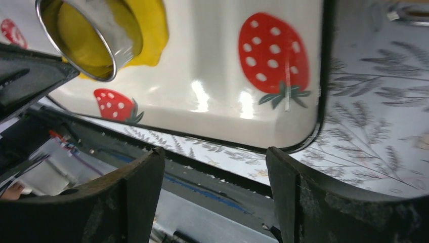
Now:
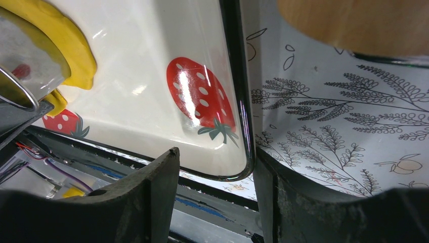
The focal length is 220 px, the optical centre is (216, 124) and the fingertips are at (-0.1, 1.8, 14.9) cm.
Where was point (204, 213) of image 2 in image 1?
[222, 206]
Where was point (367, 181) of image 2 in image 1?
[391, 159]
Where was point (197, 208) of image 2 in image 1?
[216, 200]
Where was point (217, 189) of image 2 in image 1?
[241, 176]
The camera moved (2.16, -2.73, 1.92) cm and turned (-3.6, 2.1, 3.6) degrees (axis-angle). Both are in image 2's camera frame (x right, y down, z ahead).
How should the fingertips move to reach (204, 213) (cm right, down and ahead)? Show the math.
In image 1: (222, 206)
Lens distortion: small
Without the rotation = (222, 206) rotated by (3.6, -2.1, -3.6) degrees = (218, 190)
Parallax in y = 190 - 213 = -23 px
Pixels from centre = 190 - 124 = 66 px
Depth = (focal length · move down - pixels from centre · move ahead) / parallax = (220 · (-2.73) - 66 · 1.92) / (-23) = (-600.6 - 126.72) / (-23) = -727.32 / (-23) = 31.6 cm
Right of the camera = (x - centre x) · depth / focal length = (204 - 216) · 31.6 / 220 = -1.7 cm
Down from the camera = (y - centre y) · depth / focal length = (213 - 124) · 31.6 / 220 = 12.8 cm
Offset = (right, down, depth) - fingertips = (-1.7, 12.8, 31.6) - (-0.1, 1.8, 14.9) = (-1.6, 11.0, 16.7) cm
Between the fingers? no
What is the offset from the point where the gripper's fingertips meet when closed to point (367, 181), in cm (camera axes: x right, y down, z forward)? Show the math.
In image 1: (391, 159)
Lens distortion: small
Without the rotation = (391, 159) rotated by (3.6, -2.1, -3.6) degrees = (379, 134)
Parallax in y = 134 - 181 = -47 px
Pixels from centre = 134 - 124 = 10 px
Depth = (focal length · move down - pixels from centre · move ahead) / parallax = (220 · (-2.73) - 10 · 1.92) / (-47) = (-600.6 - 19.2) / (-47) = -619.8 / (-47) = 13.2 cm
Right of the camera ≈ 9.2 cm
Down from the camera ≈ 3.5 cm
Offset = (right, down, depth) - fingertips = (9.2, 3.5, 13.2) - (-0.1, 1.8, 14.9) = (9.3, 1.7, -1.7) cm
Between the fingers? no
